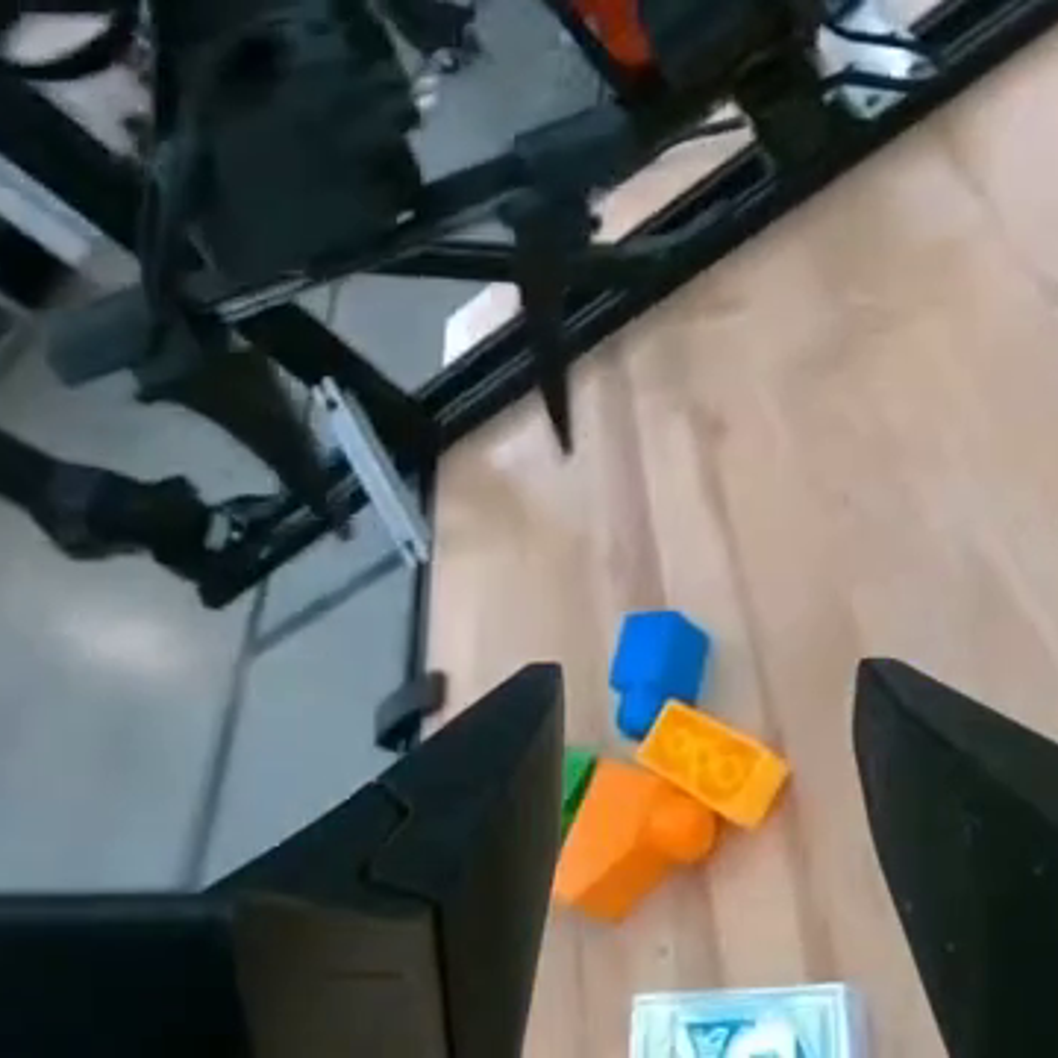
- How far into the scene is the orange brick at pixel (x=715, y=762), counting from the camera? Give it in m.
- 0.405 metres.
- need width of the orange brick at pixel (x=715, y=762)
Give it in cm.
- 3.1 centimetres.
